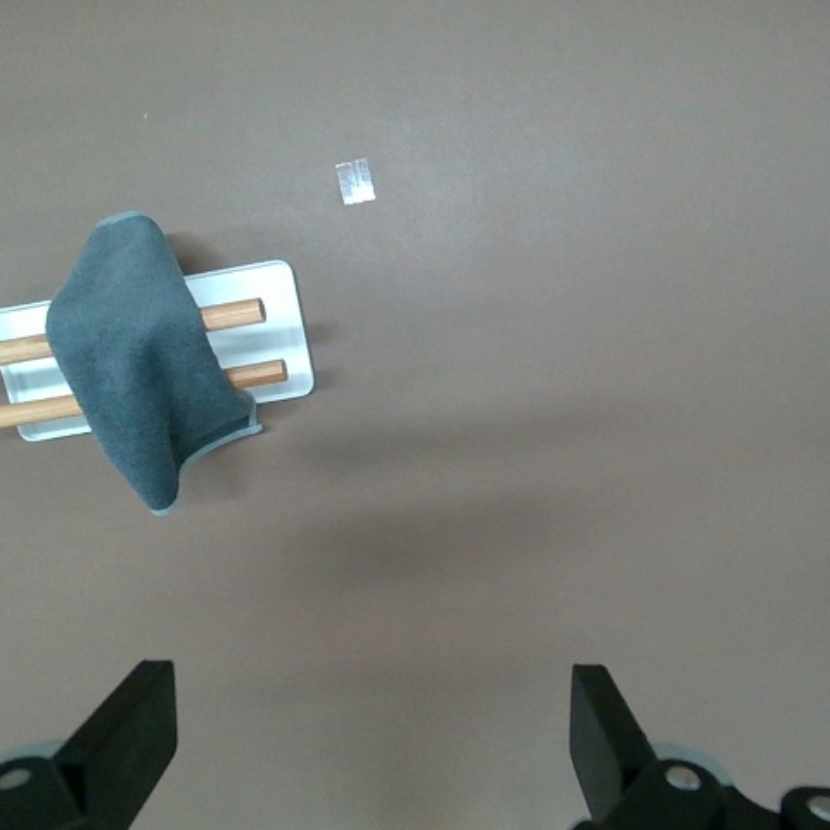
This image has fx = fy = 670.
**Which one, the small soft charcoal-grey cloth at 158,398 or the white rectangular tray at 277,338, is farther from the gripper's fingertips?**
white rectangular tray

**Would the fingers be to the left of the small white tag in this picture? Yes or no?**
no

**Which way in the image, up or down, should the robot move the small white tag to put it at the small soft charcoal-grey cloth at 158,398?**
down

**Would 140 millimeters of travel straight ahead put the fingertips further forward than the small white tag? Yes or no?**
no

